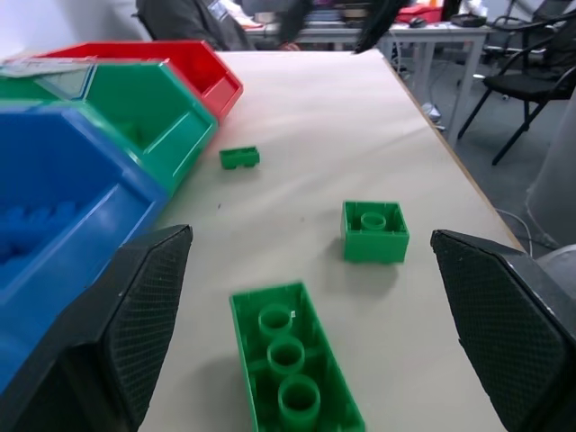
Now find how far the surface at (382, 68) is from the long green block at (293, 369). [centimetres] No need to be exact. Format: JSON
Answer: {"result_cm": 56}
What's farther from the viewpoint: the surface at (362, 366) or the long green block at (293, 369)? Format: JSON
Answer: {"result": "surface at (362, 366)"}
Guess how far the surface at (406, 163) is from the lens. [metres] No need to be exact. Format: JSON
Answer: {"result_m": 0.29}
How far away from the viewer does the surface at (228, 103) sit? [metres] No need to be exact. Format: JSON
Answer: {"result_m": 0.33}
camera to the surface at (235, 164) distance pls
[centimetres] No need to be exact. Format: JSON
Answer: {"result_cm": 28}
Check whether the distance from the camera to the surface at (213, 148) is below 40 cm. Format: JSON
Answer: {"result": true}
